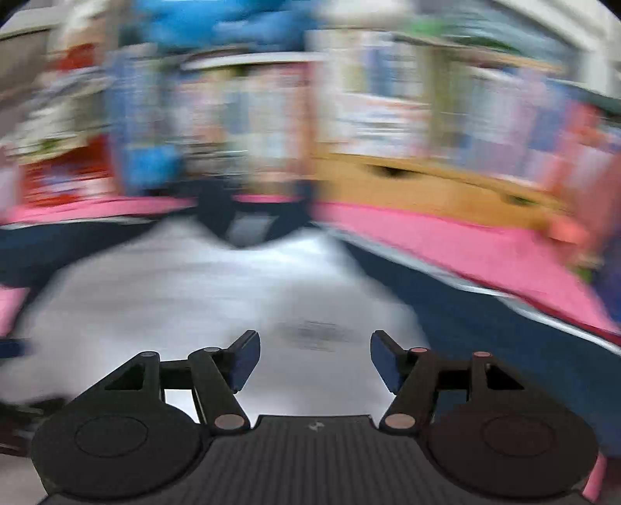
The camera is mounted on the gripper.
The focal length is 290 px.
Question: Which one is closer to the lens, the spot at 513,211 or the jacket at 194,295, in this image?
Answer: the jacket at 194,295

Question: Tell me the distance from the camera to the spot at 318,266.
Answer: 11.5 inches

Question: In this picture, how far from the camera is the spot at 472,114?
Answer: 15.1 inches

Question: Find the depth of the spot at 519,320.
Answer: 10.1 inches

